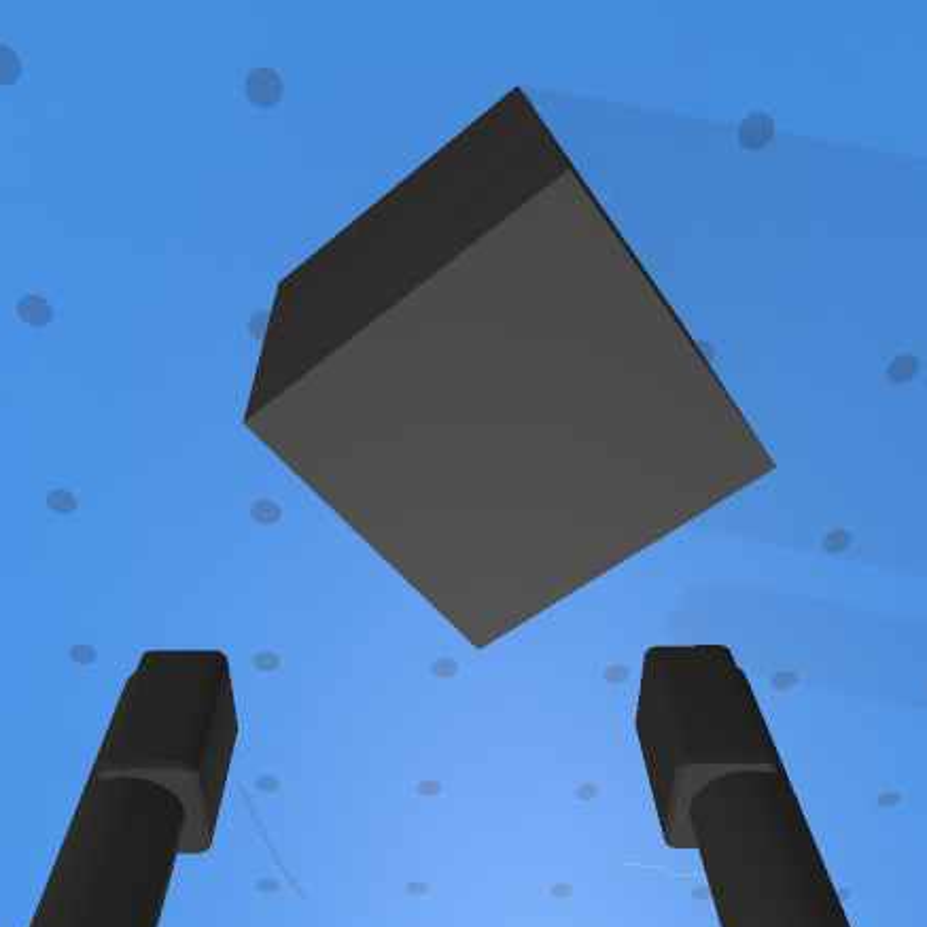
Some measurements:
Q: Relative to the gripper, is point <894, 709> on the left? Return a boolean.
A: false
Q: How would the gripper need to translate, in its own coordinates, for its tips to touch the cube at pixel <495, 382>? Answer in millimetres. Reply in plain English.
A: Travel 6 millimeters to the right, 39 millimeters up and 1 millimeter back.
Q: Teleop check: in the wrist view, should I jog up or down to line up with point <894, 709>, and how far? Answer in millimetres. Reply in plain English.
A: Moving 43 millimeters down aligns it.
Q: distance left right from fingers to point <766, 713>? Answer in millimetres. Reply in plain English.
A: Just about 59 millimeters to the right.
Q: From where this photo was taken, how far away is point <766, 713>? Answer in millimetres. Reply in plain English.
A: Estimated at 173 millimeters.
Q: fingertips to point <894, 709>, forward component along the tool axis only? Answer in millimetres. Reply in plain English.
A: Close to 43 millimeters.
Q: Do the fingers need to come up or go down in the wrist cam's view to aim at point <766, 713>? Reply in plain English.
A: That's a move down.
